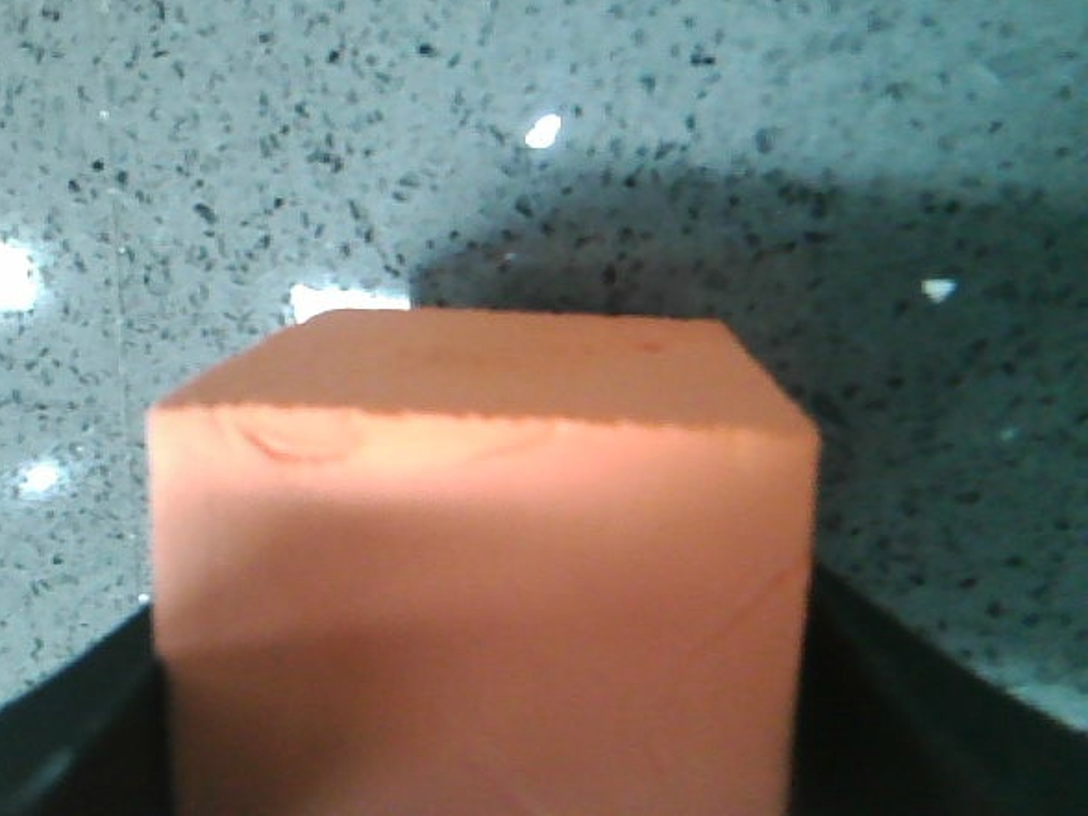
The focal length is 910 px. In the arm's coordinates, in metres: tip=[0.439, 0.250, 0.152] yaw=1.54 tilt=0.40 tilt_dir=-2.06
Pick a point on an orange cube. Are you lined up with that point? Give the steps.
Orange cube: pixel (482, 559)
Where the gripper would land: (513, 600)
Error right in the image ~ 0.011 m, ignoring height (the point only appears left of the landing spot because of the viewpoint)
Error up in the image ~ 0.022 m
Image right, in the arm's axes = (cos(yaw), sin(yaw)) = (cos(1.54), sin(1.54)) = (0.031, 1.000)
Image up, in the arm's axes = (-sin(yaw), cos(yaw)) = (-1.000, 0.031)
Move = error right * image right + error up * image up = 0.011 * (0.031, 1.000) + 0.022 * (-1.000, 0.031) = (-0.022, 0.012) m
New position = tip + move = (0.439, 0.250) + (-0.022, 0.012) = (0.417, 0.262) m
Length of the move = sqrt((-0.022)**2 + 0.012**2) = 0.025 m
Lined up (within 0.02 m)? 0.025 >= 0.02, so no
